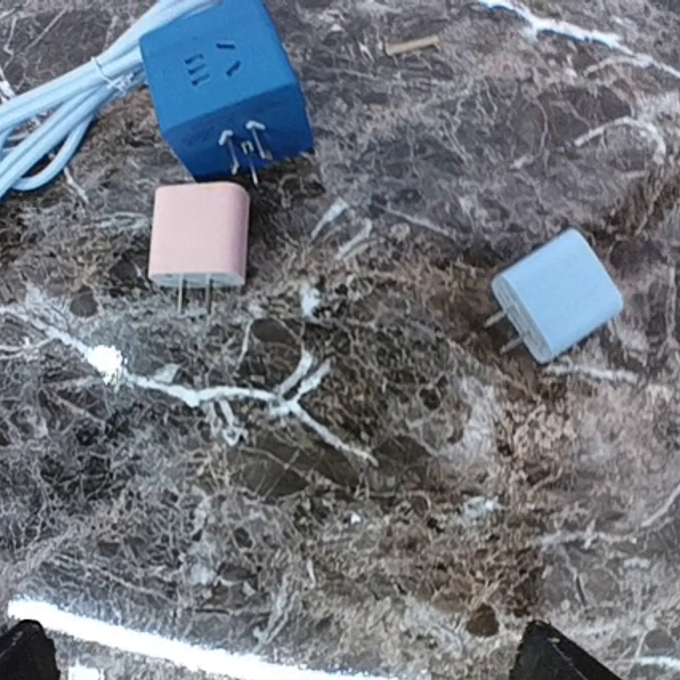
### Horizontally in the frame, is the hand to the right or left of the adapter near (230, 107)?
right

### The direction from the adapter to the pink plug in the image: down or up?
down

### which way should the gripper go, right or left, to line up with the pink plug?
left

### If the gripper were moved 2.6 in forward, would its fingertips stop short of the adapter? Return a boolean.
True

